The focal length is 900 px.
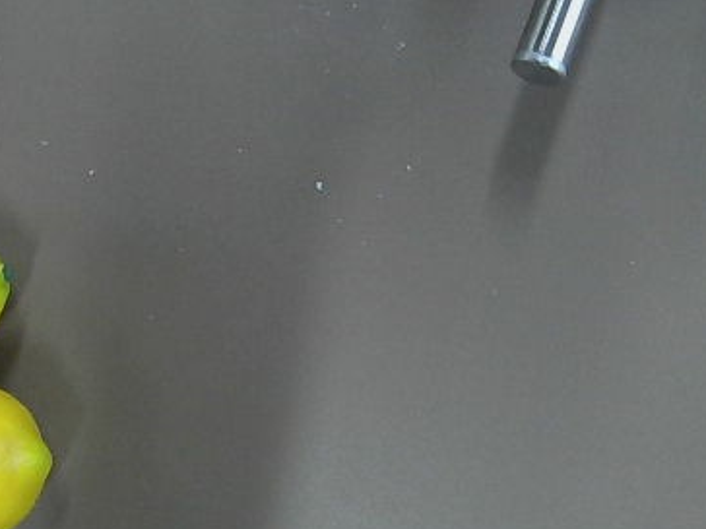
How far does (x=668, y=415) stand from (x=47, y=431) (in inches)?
10.09

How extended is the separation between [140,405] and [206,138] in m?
0.117

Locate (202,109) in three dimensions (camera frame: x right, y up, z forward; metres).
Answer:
(-0.063, 0.065, 0.377)

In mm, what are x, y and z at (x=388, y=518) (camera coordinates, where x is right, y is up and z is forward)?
(15, -104, 367)

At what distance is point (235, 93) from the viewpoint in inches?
14.80

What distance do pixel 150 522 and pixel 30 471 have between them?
0.201 feet

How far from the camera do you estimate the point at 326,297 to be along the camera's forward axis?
1.217ft

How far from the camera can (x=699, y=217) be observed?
0.362 m

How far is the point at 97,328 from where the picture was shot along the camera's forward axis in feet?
1.236

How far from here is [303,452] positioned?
1.213 ft

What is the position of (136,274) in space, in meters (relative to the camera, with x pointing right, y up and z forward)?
(-0.092, -0.004, 0.376)

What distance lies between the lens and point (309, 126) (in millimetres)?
373

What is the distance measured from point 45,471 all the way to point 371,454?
0.130m

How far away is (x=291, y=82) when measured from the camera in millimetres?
374

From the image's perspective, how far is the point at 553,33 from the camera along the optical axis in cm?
31.0

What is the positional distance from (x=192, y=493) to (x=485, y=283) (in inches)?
5.91

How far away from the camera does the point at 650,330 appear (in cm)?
36.2

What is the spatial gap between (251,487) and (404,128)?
0.162m
